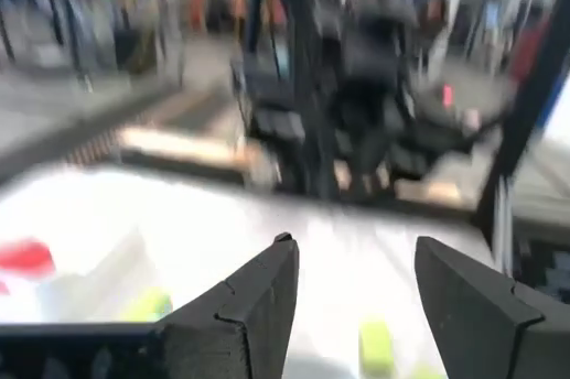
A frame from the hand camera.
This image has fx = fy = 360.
How far forward, along the gripper's axis, is the yellow-green block at (x=375, y=337) from the tips of the jaws in m? Roughly is fine. Format: JSON
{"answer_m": 0.22}

Which side would I find the yellow-green block at (x=375, y=337) on relative to my fingers, left or right? Format: JSON
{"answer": "right"}

